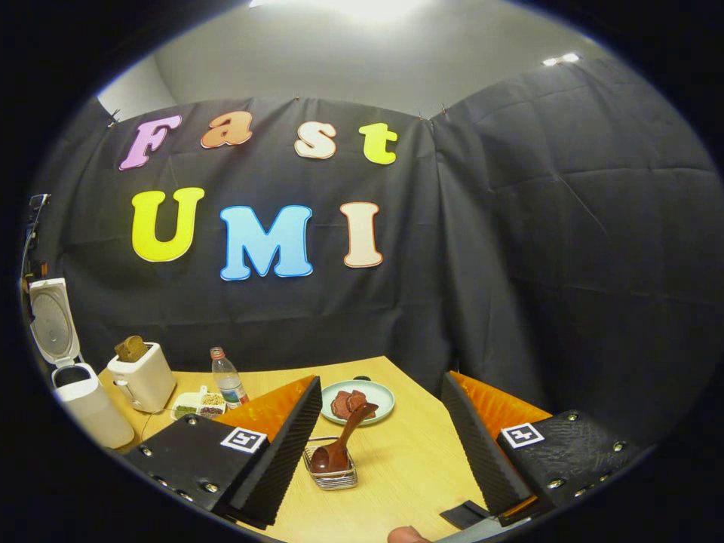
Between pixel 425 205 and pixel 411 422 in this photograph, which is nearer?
pixel 411 422

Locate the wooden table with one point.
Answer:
[415,459]

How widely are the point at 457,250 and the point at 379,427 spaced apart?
79.6 centimetres

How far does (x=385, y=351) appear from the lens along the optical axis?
0.99m

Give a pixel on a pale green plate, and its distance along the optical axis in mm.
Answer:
(380, 398), 551 mm

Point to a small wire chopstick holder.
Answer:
[332, 478]

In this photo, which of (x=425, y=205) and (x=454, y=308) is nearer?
(x=454, y=308)

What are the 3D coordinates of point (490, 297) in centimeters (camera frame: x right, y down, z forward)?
(49.9, 11.5, 84.5)

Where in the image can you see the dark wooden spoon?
(339, 445)

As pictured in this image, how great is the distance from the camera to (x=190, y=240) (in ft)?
2.44

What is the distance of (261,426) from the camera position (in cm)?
7.9

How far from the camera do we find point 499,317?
804 millimetres

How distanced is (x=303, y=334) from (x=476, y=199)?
38.04 inches

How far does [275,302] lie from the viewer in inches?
33.97

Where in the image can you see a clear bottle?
[226, 377]

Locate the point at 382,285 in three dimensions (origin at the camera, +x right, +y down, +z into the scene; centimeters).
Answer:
(8.6, 6.6, 100.6)

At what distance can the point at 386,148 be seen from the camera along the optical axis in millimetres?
1056

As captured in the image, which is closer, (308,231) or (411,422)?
(411,422)

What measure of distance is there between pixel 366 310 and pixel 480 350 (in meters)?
0.50

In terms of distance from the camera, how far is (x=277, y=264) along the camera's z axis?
87.2cm

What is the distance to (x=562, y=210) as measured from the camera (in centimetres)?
59.1

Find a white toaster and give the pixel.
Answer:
(139, 377)

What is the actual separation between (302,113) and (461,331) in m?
1.34
